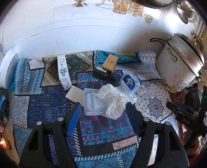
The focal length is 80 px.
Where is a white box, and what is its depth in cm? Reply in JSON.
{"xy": [64, 71], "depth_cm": 21.7}
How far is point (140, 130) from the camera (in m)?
0.061
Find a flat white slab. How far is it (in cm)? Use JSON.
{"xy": [75, 95], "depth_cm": 24.0}
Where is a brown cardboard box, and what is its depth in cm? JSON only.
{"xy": [110, 62], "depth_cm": 28.5}
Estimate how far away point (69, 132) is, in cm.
6.1
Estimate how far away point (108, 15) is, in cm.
20.6
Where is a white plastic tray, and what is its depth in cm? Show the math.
Pixel: (92, 103)
Endpoints: (84, 101), (104, 101)
Size in the image = 104 - 84 = 20 px
True size ≈ 5.2 cm
Depth = focal length * true size / size in the image = 80 * 5.2 / 20 = 20.8 cm
